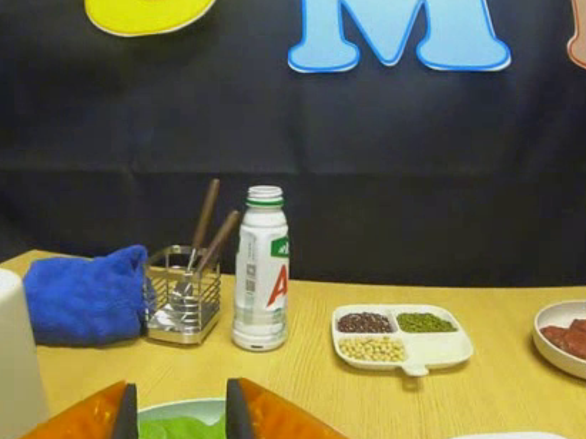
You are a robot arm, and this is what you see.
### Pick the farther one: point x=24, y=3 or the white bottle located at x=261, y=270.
Point x=24, y=3

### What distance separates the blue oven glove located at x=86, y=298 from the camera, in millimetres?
Around 482 millimetres

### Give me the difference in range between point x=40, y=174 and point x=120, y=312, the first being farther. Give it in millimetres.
Around 318 millimetres

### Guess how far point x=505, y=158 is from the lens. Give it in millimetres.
Around 701 millimetres

